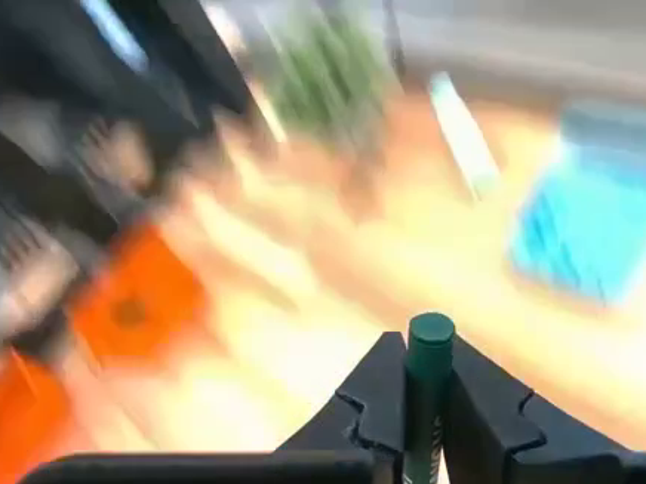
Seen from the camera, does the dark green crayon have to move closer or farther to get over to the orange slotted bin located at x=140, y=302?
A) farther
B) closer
A

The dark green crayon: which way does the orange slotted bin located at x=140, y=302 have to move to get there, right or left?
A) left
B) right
B

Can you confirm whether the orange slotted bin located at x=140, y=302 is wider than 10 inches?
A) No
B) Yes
A

